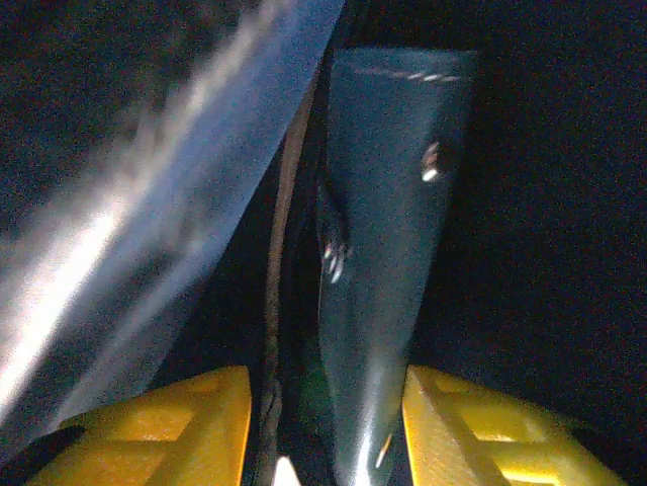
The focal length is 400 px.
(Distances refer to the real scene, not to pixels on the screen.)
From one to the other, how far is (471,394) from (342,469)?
4.5 centimetres

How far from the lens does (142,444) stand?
0.195ft

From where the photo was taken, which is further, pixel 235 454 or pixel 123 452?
pixel 235 454

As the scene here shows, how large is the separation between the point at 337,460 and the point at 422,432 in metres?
0.034

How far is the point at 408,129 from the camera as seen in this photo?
0.236 ft

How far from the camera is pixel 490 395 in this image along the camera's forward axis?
0.246 feet

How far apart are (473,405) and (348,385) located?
3.2cm

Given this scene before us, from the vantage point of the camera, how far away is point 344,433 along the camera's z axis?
0.322 ft

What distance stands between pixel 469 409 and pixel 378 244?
35mm

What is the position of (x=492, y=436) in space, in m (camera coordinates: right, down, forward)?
(0.032, 0.036, 0.073)

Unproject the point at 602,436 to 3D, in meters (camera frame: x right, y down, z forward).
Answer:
(0.044, 0.031, 0.062)

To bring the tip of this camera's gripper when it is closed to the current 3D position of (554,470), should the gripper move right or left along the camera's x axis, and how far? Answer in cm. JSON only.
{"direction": "right", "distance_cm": 3.4}

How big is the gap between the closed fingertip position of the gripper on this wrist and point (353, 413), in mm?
10

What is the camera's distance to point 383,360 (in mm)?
90

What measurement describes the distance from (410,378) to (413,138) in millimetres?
51

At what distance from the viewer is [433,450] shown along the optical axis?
0.233 ft

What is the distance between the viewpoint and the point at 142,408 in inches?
2.79

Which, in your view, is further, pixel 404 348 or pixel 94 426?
pixel 404 348

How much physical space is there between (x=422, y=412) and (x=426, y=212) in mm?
39

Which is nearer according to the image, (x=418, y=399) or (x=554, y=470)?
(x=554, y=470)

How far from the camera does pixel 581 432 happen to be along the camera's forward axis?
0.063m

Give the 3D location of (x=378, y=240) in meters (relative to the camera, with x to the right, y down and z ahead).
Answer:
(0.012, -0.001, 0.081)

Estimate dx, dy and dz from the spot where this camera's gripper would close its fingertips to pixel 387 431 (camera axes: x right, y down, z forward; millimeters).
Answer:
(15, 13, 3)

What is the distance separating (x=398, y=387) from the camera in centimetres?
9.4
